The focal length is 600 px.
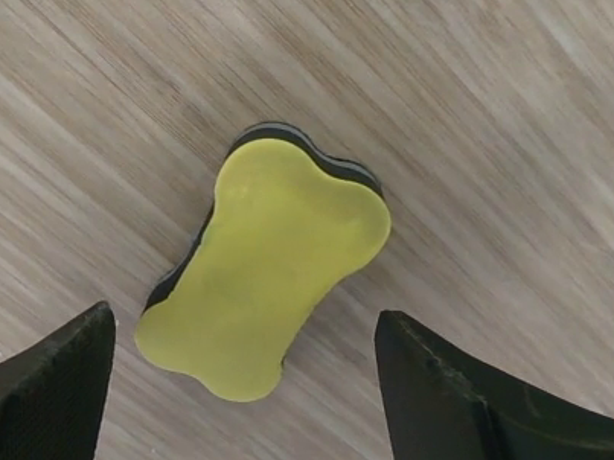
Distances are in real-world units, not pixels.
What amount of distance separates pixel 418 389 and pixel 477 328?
6.0 centimetres

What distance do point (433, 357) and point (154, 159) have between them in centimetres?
8.2

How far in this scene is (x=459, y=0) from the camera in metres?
0.127

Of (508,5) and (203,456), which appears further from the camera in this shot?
(203,456)

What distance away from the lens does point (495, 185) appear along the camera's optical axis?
0.481ft

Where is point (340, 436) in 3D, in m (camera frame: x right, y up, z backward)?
(0.010, -0.065, -0.189)

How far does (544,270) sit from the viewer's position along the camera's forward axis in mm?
158

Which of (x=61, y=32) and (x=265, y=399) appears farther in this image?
(x=265, y=399)

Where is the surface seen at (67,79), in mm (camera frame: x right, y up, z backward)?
(-56, 35, -137)

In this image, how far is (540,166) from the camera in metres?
0.144

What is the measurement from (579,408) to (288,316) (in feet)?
0.225

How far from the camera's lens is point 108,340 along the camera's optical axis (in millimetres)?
140

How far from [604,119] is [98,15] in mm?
115

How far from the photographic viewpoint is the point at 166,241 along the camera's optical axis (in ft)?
0.515

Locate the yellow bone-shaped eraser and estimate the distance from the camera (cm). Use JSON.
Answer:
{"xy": [270, 264], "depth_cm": 13.4}

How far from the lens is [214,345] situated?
0.142m

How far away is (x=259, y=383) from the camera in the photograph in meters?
0.147

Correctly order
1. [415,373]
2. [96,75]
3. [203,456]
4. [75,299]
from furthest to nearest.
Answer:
[203,456] → [75,299] → [96,75] → [415,373]
